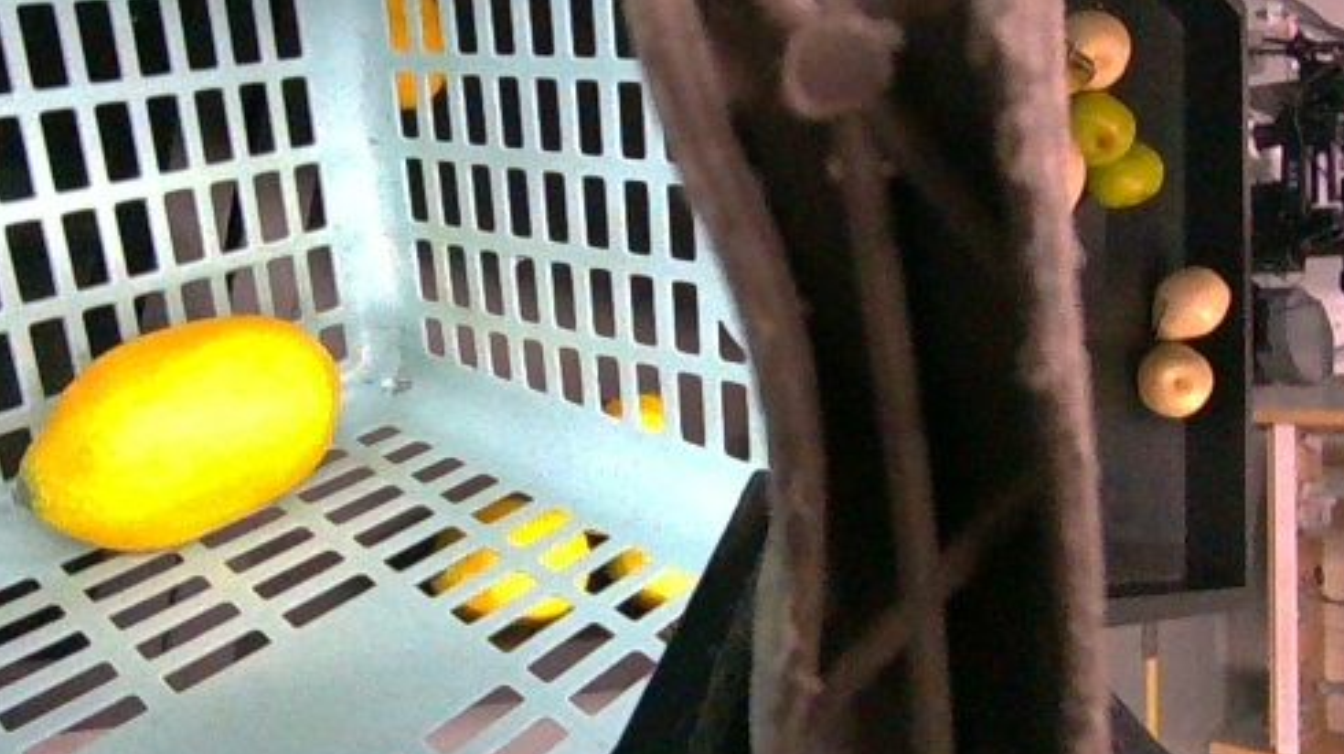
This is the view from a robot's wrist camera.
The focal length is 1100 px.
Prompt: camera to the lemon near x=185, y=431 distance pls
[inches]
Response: 11.1 inches.

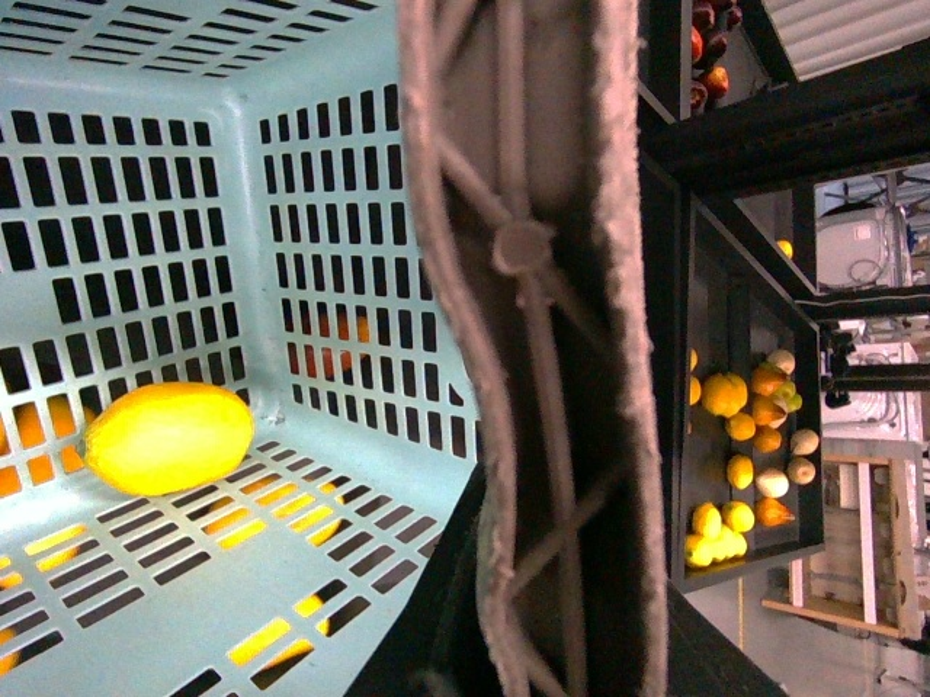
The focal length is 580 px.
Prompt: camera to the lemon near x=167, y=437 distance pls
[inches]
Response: 10.9 inches.

